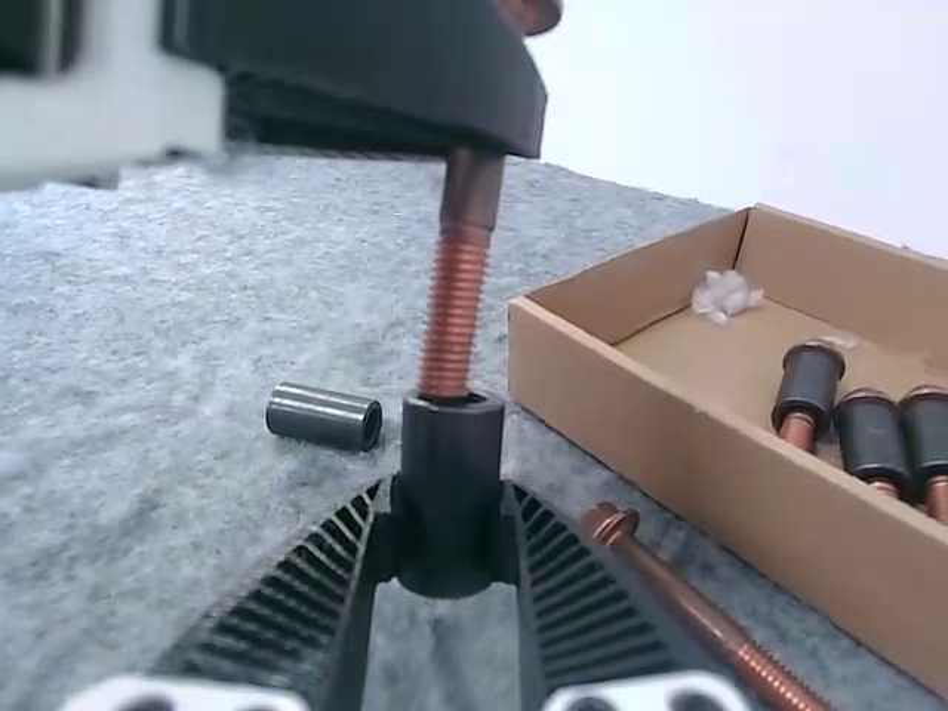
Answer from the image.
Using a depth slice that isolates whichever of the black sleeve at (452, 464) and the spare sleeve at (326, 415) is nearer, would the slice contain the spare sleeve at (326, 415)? no
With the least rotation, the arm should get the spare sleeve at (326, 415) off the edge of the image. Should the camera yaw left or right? right
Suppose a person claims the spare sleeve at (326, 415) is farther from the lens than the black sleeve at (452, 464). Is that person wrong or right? right
